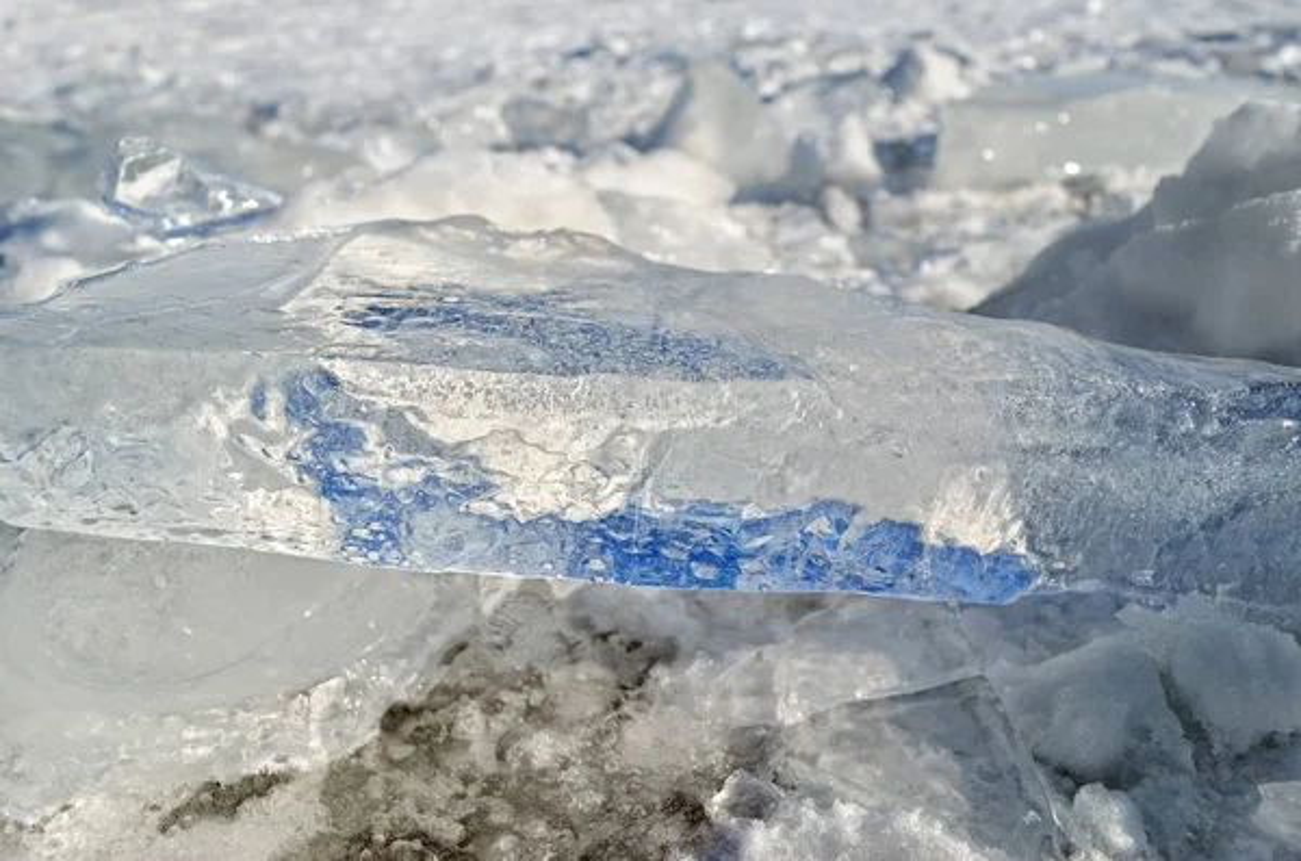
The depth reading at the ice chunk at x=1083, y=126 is 7.8 feet.
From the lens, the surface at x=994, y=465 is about 5.1 feet away.
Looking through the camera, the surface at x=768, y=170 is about 7.9 feet away.
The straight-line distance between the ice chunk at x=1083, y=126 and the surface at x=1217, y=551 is 3.0 feet.
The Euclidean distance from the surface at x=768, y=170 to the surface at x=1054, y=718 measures 3.4 feet.
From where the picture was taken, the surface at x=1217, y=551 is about 5.2 feet away.
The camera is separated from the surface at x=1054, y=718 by 5.1 feet.
